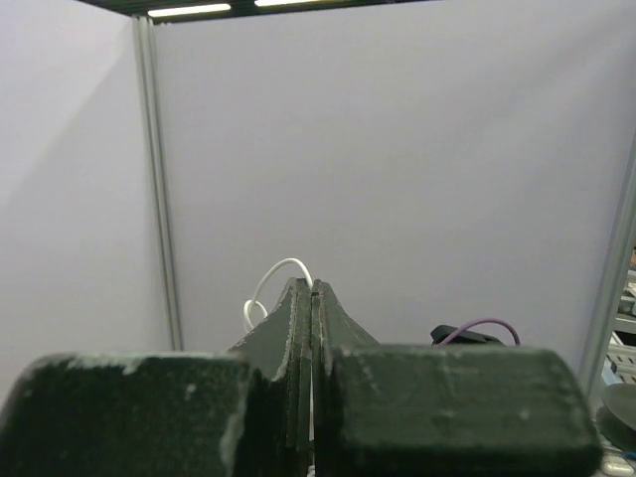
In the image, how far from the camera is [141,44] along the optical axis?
887 millimetres

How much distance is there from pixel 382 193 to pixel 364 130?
13.4 cm

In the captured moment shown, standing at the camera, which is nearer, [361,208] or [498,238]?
[498,238]

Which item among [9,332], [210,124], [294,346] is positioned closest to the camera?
[294,346]

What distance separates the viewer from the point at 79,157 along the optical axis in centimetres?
79.5

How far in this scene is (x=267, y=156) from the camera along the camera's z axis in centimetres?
88.6

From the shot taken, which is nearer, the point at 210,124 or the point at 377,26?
the point at 377,26

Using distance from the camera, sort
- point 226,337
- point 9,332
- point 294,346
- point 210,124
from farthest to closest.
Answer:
point 226,337 → point 210,124 → point 9,332 → point 294,346

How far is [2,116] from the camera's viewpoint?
0.647 meters

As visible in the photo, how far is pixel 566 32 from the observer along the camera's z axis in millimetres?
651

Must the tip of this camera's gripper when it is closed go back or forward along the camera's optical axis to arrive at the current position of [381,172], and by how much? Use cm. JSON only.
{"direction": "forward", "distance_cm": 66.5}

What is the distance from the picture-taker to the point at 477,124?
732 mm

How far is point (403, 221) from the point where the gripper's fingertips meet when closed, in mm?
705

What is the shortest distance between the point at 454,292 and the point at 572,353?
26.4 centimetres

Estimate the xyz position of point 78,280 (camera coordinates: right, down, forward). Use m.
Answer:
(-0.513, 0.086, 0.823)

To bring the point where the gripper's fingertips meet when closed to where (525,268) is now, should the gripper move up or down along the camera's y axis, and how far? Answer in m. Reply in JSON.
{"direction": "down", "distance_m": 0.038}

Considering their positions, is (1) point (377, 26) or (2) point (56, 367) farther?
(1) point (377, 26)

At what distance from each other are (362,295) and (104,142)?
666 millimetres

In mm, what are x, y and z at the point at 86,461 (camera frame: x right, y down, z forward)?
(-17, 17, 29)

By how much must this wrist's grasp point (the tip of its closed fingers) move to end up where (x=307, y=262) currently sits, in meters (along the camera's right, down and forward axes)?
(-0.024, 0.035, 0.778)

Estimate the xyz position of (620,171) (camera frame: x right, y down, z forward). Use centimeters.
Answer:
(53.3, -12.2, 68.2)

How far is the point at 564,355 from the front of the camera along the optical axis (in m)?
0.798

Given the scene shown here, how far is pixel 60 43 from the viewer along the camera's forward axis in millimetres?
721

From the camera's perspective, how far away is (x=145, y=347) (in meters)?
1.039

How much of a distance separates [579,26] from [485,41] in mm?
145

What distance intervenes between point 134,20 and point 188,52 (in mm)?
143

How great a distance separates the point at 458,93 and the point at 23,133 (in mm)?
791
